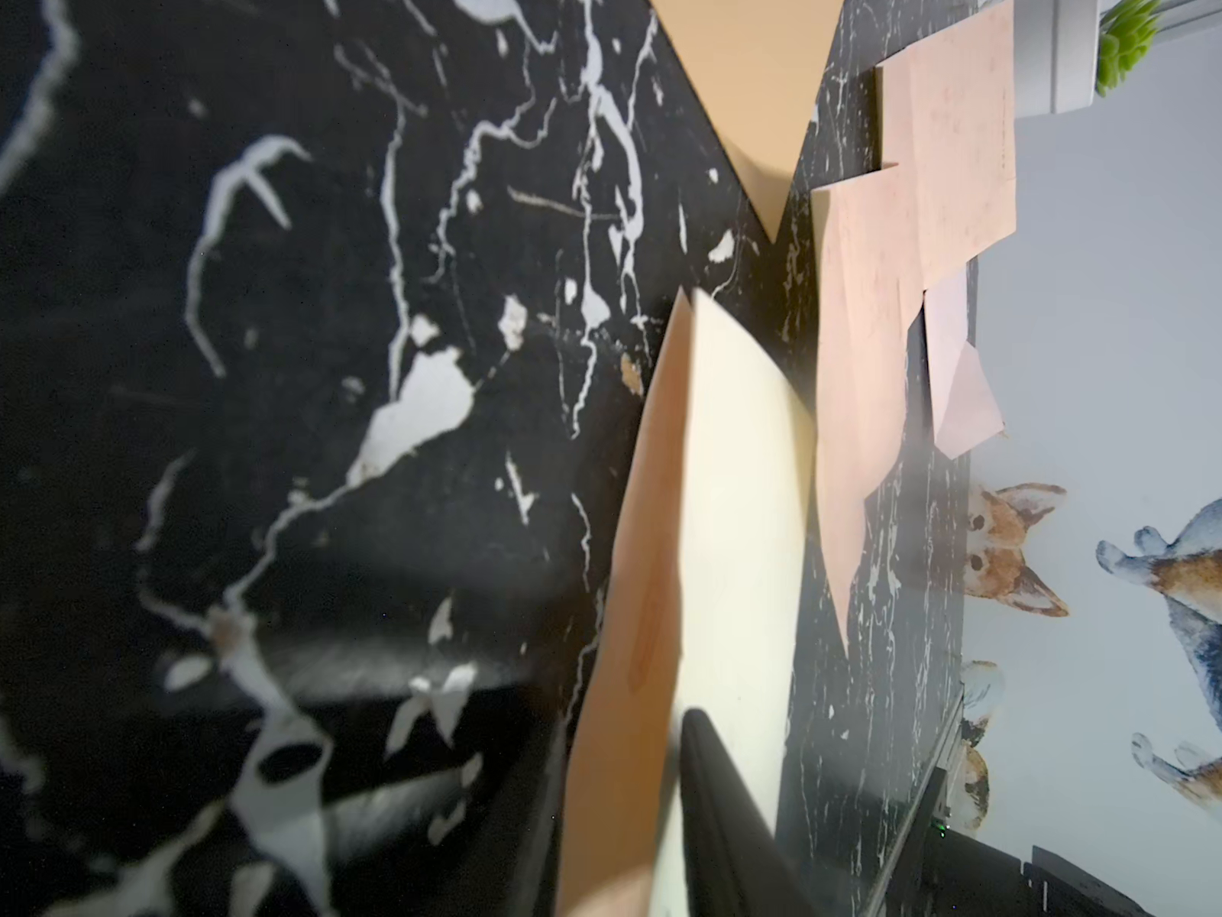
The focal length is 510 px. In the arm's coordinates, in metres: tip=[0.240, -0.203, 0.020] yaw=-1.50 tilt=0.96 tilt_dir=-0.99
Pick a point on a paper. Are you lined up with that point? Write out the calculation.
Paper: at (749, 46)
Where the gripper would land if lowered vertically: (590, 720)
Error right in the picture ≈ 0.069 m
Error up in the picture ≈ 0.154 m
Picture right, in the arm's axes = (cos(yaw), sin(yaw)) = (cos(-1.50), sin(-1.50)) = (0.071, -0.997)
Picture up, in the arm's axes = (-sin(yaw), cos(yaw)) = (0.997, 0.071)
Move = error right * picture right + error up * picture up = 0.069 * (0.071, -0.997) + 0.154 * (0.997, 0.071) = (0.158, -0.058) m
New position = tip + move = (0.240, -0.203) + (0.158, -0.058) = (0.398, -0.261) m
Distance to move = sqrt(0.158^2 + (-0.058)^2) = 0.168 m
Lined up (within 0.02 m)? 0.168 >= 0.02, so no
